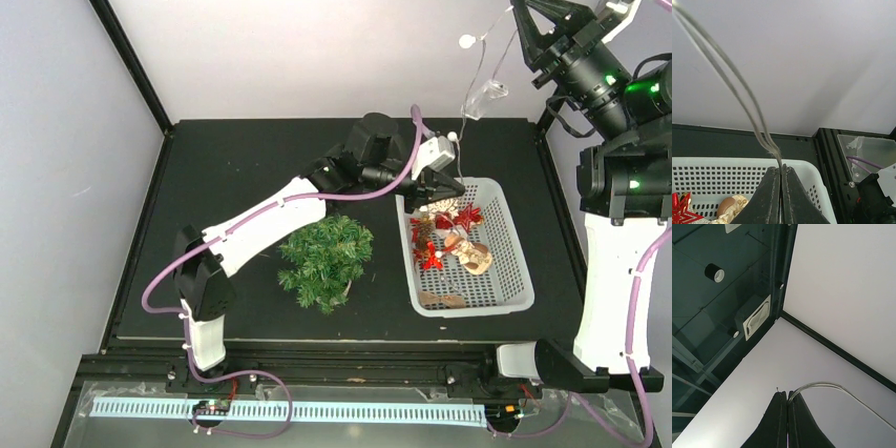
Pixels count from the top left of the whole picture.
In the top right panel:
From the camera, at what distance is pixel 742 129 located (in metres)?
0.646

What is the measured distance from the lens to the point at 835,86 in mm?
553

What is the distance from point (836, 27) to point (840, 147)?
360 mm

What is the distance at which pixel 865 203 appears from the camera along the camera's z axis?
0.355 meters

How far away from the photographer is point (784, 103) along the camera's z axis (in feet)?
1.912

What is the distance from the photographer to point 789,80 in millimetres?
533

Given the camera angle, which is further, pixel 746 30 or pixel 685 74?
pixel 685 74

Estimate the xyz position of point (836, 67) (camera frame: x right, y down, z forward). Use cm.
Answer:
(14.8, -12.5, 51.5)

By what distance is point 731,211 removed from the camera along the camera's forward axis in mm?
368

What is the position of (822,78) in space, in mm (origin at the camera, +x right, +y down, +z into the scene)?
(113, -98, 534)

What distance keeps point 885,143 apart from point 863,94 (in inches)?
8.59

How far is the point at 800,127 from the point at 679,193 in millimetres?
410

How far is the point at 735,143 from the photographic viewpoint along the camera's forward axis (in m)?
0.550

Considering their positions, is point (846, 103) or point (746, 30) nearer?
point (746, 30)

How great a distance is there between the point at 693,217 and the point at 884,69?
59.4 cm

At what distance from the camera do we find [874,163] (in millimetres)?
567

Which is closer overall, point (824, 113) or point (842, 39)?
point (842, 39)

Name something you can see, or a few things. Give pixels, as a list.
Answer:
- thin wire string [769, 147]
